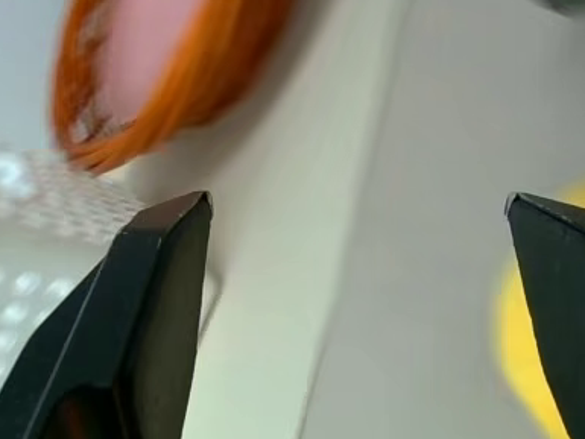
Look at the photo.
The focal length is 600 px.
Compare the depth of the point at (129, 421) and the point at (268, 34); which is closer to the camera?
the point at (129, 421)
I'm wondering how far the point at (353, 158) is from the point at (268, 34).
about 10 cm
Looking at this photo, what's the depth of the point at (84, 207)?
about 35 cm
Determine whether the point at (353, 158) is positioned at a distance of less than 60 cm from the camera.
yes
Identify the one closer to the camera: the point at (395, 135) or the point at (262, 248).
the point at (395, 135)
